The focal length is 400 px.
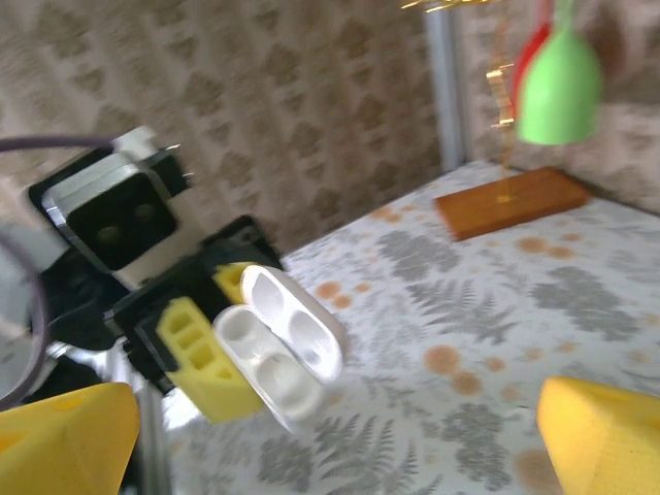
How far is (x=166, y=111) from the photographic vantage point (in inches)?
24.91

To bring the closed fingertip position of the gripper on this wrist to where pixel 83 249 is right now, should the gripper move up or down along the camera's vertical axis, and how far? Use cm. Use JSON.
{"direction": "up", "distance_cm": 3.5}

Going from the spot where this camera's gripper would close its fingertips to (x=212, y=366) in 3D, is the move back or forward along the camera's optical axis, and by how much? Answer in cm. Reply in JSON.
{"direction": "forward", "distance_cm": 7.2}

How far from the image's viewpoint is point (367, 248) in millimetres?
687

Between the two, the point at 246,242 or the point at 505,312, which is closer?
the point at 246,242

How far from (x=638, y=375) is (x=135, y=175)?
46.4 cm

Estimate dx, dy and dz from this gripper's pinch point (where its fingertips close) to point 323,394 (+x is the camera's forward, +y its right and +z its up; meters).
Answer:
(0.056, -0.005, -0.019)

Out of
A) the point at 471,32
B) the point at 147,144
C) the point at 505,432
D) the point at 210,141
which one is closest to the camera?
the point at 147,144

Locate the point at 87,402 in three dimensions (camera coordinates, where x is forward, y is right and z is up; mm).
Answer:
(80, -49, -31)

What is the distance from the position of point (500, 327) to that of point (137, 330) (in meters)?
0.412

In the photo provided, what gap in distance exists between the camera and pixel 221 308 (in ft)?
0.690

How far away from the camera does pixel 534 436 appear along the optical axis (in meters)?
0.367

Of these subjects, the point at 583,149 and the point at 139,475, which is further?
the point at 583,149

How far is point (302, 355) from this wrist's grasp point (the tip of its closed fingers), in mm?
66

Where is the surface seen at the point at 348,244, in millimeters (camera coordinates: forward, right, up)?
(709, 26, 4)

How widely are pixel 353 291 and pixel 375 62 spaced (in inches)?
17.23

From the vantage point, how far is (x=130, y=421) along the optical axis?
92 mm

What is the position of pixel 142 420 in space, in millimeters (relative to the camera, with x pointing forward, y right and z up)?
(499, -238, -216)

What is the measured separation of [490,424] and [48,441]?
1.322ft

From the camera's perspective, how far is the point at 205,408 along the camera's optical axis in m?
0.171

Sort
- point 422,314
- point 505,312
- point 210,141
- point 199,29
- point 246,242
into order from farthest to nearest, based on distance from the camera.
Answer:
point 210,141 > point 199,29 > point 422,314 > point 505,312 > point 246,242

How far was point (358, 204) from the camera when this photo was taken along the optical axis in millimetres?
859

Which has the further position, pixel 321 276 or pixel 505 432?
pixel 321 276

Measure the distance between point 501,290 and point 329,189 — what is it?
1.334ft

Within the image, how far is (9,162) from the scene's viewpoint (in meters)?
0.573

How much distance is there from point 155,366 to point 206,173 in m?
0.558

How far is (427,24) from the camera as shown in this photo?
760 millimetres
